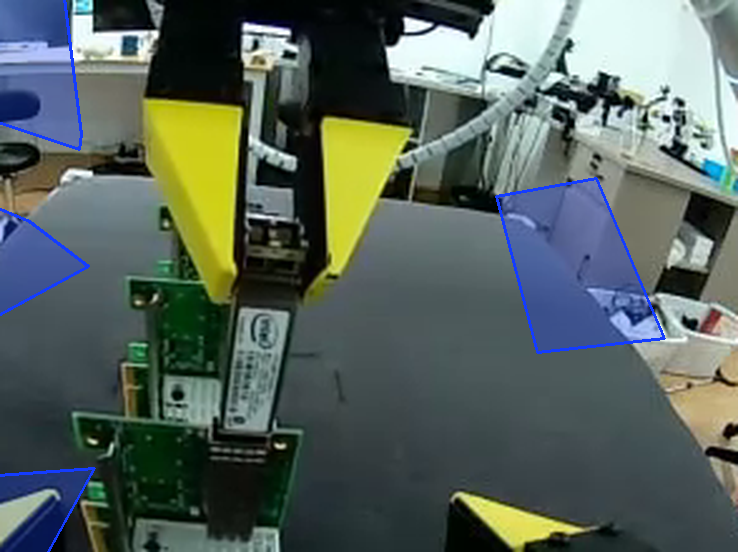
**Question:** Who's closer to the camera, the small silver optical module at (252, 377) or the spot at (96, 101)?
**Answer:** small silver optical module at (252, 377)

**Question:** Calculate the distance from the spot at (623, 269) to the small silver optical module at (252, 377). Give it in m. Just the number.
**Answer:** 2.15

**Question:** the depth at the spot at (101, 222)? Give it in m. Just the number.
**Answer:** 0.55

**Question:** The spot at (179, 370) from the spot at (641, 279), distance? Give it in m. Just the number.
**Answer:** 2.19

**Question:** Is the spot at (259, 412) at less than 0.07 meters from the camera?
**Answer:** no

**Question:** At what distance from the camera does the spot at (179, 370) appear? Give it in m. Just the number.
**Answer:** 0.21

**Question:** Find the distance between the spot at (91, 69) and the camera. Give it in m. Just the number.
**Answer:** 2.06

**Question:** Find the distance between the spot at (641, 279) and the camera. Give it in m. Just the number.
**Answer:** 2.02

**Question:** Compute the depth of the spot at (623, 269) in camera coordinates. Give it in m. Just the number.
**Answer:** 1.98

